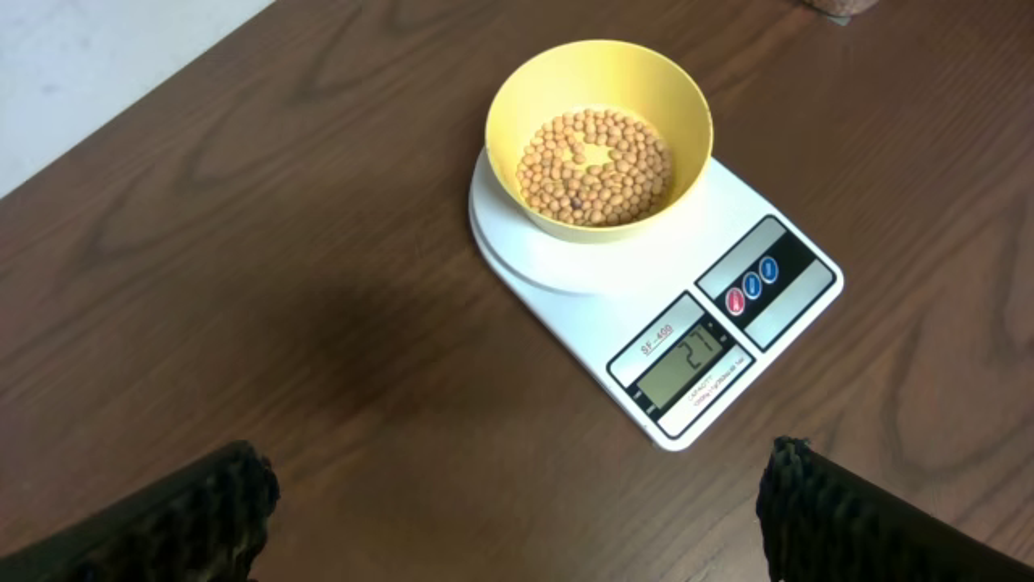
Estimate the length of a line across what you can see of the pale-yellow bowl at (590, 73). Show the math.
Real size: about 11.5 cm
Edge pixels: (525, 63), (669, 207)
Size in the image = sqrt((669 - 525)^2 + (207 - 63)^2) = 204 px
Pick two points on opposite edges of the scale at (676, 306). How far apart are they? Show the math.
Real size: about 15.1 cm
Edge pixels: (553, 331), (720, 164)
Size in the image = sqrt((720 - 553)^2 + (331 - 164)^2) = 236 px
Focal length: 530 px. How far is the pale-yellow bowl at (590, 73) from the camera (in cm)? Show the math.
Distance from the camera = focal length * real size / size in the image = 530 * 11.5 / 204 = 29.9 cm
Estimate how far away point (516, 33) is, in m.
0.414
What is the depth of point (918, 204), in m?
0.336
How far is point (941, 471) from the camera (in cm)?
28.2
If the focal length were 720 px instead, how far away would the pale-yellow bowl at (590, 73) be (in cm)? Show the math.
Distance from the camera = focal length * real size / size in the image = 720 * 11.5 / 204 = 40.6 cm
